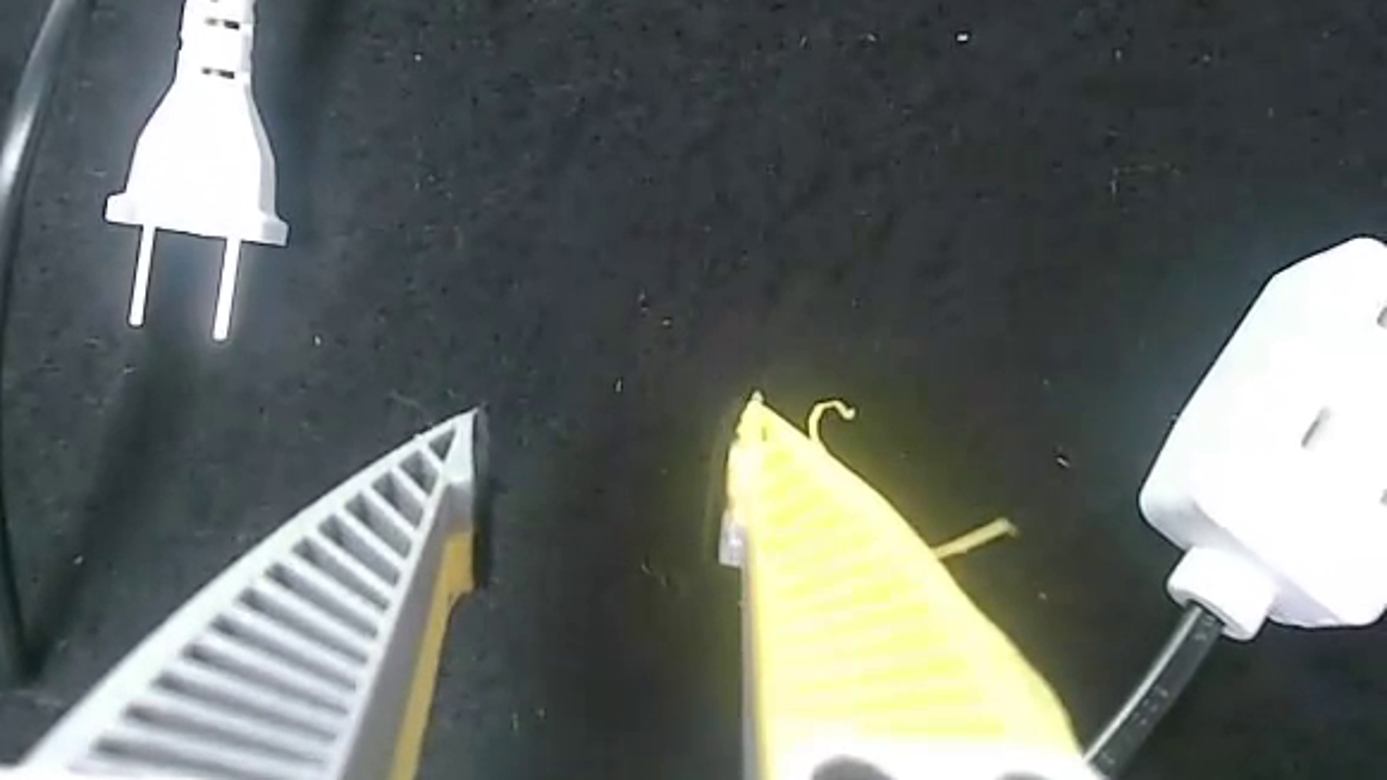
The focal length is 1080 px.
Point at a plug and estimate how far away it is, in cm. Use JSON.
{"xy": [1268, 478], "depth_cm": 14.2}
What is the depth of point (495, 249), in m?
0.167
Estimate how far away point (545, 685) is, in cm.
15.0
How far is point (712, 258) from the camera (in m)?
0.167
